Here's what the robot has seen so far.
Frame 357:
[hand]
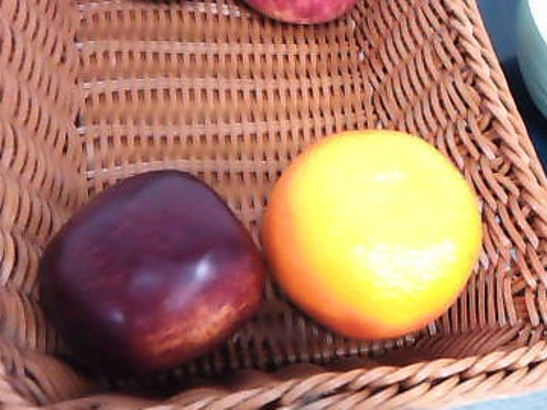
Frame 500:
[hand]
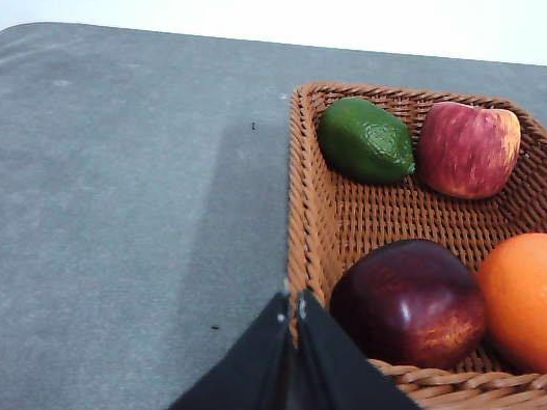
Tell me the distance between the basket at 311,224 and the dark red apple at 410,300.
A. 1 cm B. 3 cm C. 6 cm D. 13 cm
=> C
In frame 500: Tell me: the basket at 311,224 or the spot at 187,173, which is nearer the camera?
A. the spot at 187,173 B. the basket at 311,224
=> B
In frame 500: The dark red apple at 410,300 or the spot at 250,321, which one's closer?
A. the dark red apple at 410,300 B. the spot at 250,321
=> A
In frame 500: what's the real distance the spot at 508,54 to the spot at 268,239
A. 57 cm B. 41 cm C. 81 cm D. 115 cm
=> A
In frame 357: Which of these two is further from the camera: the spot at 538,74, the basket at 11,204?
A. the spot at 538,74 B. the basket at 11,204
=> A
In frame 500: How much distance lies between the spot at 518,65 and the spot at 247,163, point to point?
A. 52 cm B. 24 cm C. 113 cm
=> A
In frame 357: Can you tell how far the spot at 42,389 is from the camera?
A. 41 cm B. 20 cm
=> B
